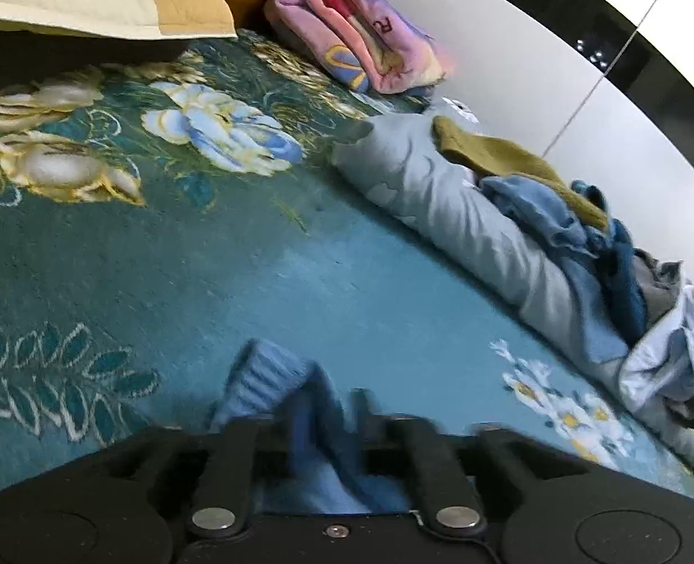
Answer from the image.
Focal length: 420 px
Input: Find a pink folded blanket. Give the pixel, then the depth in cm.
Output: (361, 30), 84.7cm
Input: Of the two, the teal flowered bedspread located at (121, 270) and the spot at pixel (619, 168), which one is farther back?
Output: the spot at pixel (619, 168)
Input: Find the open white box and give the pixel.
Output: not found
